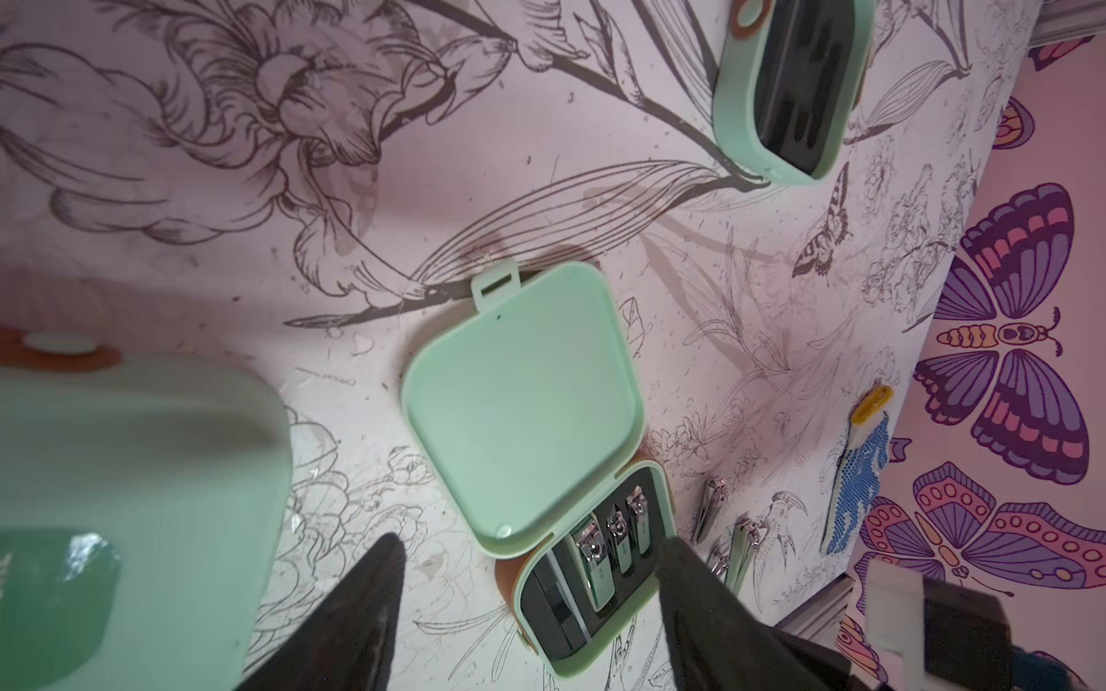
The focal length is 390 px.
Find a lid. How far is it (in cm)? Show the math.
Location: (524, 411)
Opposite edges: (428, 457), (624, 341)
Size in the image = √((624 − 428)² + (457 − 341)²) = 228 px
Real size ≈ 11.0 cm
Distance = focal length × real size / size in the image = 390 × 11.0 / 228 = 18.8 cm
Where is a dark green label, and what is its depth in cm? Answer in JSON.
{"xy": [75, 588], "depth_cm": 9.1}
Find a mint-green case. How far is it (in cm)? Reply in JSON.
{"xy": [735, 90], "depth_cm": 19.0}
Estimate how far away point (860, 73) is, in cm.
22.9
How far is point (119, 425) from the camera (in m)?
0.088
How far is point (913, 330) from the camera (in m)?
0.468
